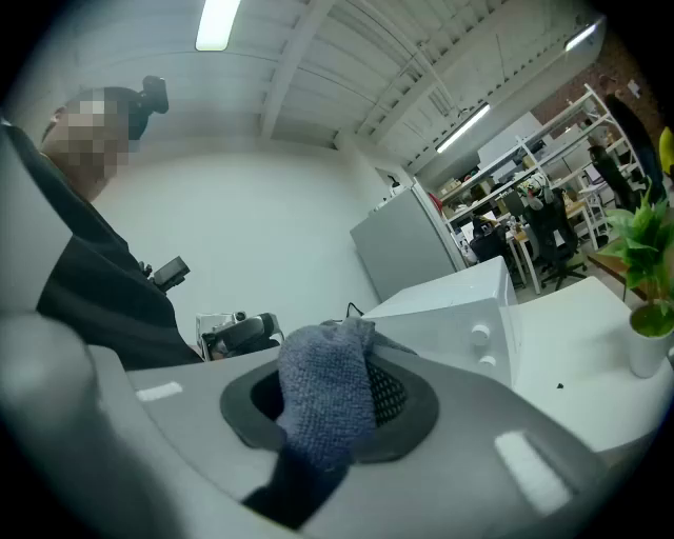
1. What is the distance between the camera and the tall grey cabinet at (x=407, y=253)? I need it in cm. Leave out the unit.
88.4
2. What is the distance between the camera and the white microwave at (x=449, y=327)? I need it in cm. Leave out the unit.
30.9
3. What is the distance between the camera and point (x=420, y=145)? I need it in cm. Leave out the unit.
242.9
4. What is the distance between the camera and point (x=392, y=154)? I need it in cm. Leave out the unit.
226.6
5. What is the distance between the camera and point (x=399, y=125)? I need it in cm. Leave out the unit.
183.4
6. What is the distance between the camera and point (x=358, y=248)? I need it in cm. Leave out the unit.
110.0
